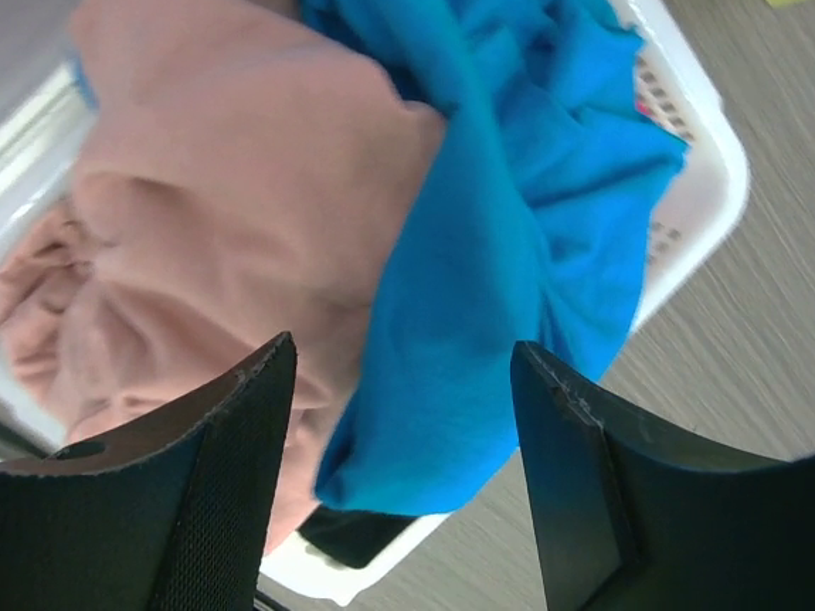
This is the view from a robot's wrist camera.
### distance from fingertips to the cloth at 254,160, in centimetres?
6.2

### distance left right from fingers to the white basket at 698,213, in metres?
right by 0.164

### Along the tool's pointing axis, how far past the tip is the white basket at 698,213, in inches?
5.8

